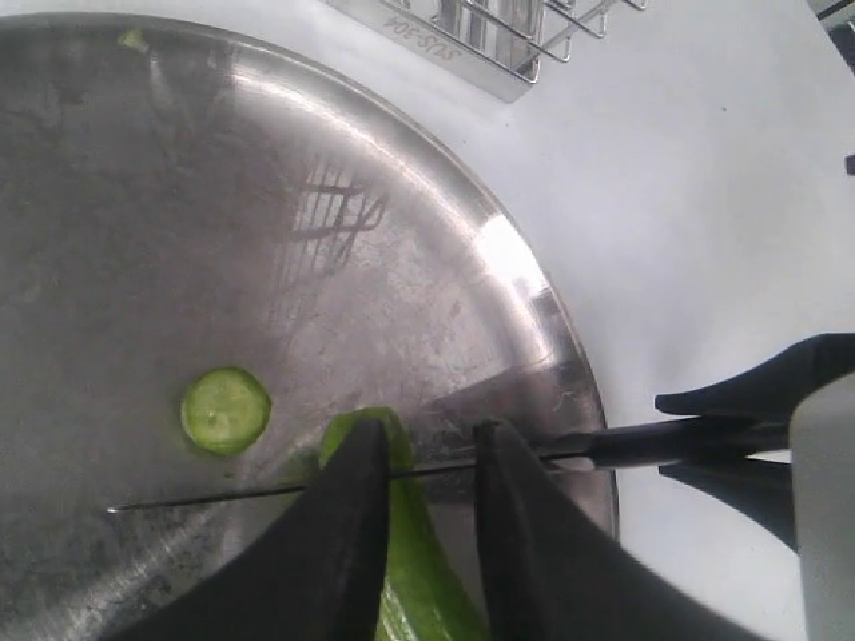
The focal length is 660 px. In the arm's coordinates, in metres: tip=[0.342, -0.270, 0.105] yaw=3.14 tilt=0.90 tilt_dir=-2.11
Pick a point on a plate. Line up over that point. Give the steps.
Plate: pixel (215, 203)
Spot straight below the gripper: (280, 496)
Gap right in the picture ≈ -0.028 m
Gap up in the picture ≈ 0.081 m
Picture right, in the arm's axes = (cos(yaw), sin(yaw)) = (cos(3.14), sin(3.14)) = (-1.000, 0.002)
Picture up, in the arm's axes = (-sin(yaw), cos(yaw)) = (-0.002, -1.000)
Move = gap right × picture right + gap up × picture up = -0.028 × (-1.000, 0.002) + 0.081 × (-0.002, -1.000) = (0.028, -0.081) m
Target = tip + move = (0.342, -0.270) + (0.028, -0.081) = (0.370, -0.351) m
Distance to move = √(0.028² + (-0.081)²) = 0.086 m
Lined up already (within 0.02 m)? 0.086 ≥ 0.02, so no
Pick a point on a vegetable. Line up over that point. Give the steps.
Vegetable: pixel (227, 403)
Spot straight below the gripper: (280, 496)
Gap right in the picture ≈ -0.021 m
Gap up in the picture ≈ 0.021 m
Picture right, in the arm's axes = (cos(yaw), sin(yaw)) = (cos(3.14), sin(3.14)) = (-1.000, 0.002)
Picture up, in the arm's axes = (-sin(yaw), cos(yaw)) = (-0.002, -1.000)
Move = gap right × picture right + gap up × picture up = -0.021 × (-1.000, 0.002) + 0.021 × (-0.002, -1.000) = (0.021, -0.021) m
Target = tip + move = (0.342, -0.270) + (0.021, -0.021) = (0.363, -0.291) m
Distance to move = √(0.021² + (-0.021)²) = 0.030 m
Lined up already (within 0.02 m)? 0.030 ≥ 0.02, so no
